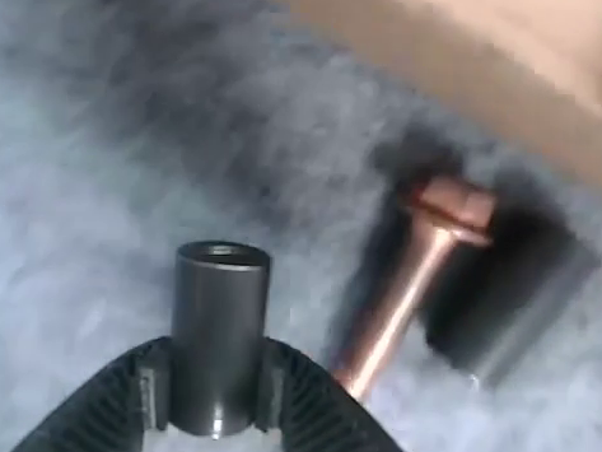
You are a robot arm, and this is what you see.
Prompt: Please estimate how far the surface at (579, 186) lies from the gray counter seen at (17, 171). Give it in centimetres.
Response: The distance is about 12.6 centimetres.

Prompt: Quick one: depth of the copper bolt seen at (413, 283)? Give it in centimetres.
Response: The depth is 12.7 centimetres.

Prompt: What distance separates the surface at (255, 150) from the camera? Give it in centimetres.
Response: 12.9 centimetres or so.

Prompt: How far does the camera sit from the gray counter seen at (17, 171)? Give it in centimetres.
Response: Approximately 13.0 centimetres.

